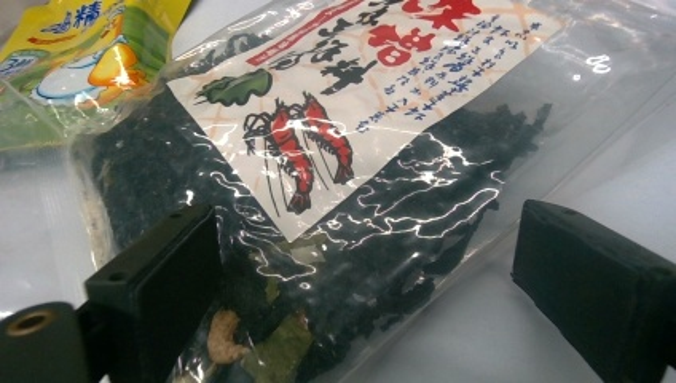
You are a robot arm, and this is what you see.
i need the depth for point (249, 363)
Measure in cm. Just the number. Answer: 8.4
Where along the depth axis is point (380, 147), counting from the camera? Measure in cm. Just the number. Answer: 10.4
How far from the camera would you say point (362, 246) is? Measure in cm. Just the number. Answer: 9.1
Tell me the distance from the viewpoint to point (641, 131). Measure in cm. Just the number. Answer: 12.1
Calculate the distance from point (34, 179) to point (641, 131). Measure in cm. Just the number. Answer: 27.4
what is distance of point (279, 286) to the camera
Measure in cm. Just the number. Answer: 9.0
Looking at this photo, is point (275, 126) farther from the camera than point (34, 179)? Answer: No.
Find the real distance, not the image one, between point (279, 286) and point (380, 147). Measure in cm. Just the number. Answer: 4.9
